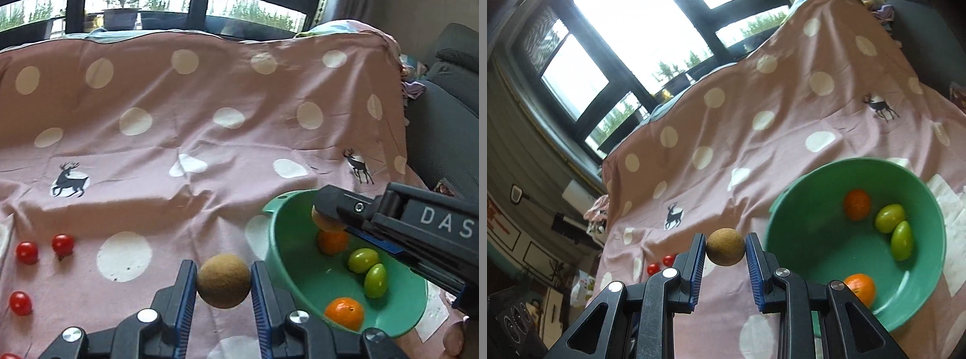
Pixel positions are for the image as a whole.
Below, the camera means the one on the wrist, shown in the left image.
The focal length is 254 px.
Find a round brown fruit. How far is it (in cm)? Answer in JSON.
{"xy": [223, 281], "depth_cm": 10.9}
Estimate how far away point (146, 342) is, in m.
0.071
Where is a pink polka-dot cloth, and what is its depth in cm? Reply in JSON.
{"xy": [163, 150], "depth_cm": 43.7}
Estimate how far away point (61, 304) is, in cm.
21.2
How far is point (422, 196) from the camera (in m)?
0.060
